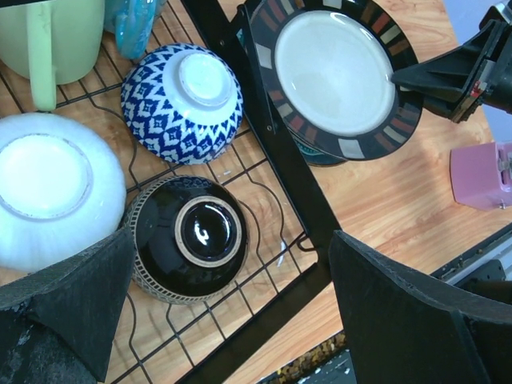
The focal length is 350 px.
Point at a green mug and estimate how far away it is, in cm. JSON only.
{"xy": [46, 32], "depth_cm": 21.0}
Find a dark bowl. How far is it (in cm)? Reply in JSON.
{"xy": [185, 219], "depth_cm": 24.9}
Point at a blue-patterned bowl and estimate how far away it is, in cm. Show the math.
Location: (180, 92)
Opposite edges: (141, 61), (226, 146)
Size in pixels = √((226 - 141)² + (146 - 61)²) = 120 px
Actual size ≈ 10.2 cm
Distance = focal length · actual size / size in pixels = 350 · 10.2 / 120 = 29.7 cm
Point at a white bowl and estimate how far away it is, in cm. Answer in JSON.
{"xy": [34, 190], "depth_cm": 20.3}
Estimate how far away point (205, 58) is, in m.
0.288
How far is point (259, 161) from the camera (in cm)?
37.7
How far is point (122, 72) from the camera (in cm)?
33.9
